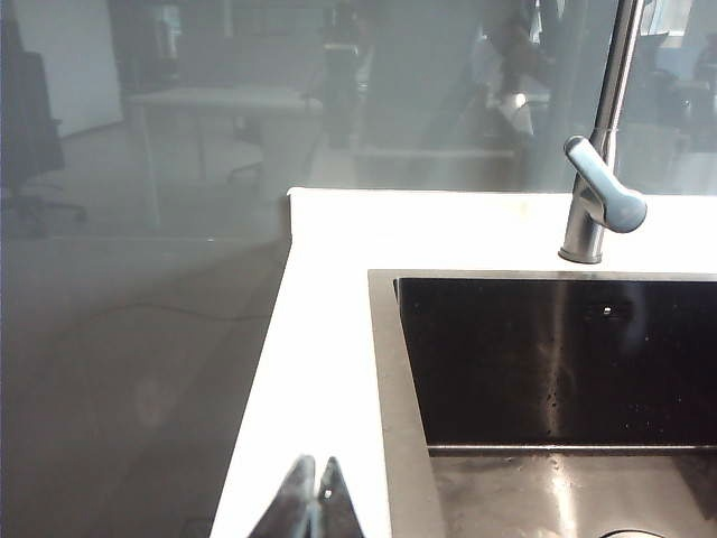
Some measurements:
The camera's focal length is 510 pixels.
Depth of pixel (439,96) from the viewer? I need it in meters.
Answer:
That's 0.592 meters.
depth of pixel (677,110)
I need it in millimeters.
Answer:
It's 605 millimeters away.
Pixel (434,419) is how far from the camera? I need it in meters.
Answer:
Estimated at 0.556 meters.
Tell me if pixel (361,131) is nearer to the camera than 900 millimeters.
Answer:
yes
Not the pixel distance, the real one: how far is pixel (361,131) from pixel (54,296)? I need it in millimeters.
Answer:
434 millimeters
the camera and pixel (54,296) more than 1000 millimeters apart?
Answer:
no
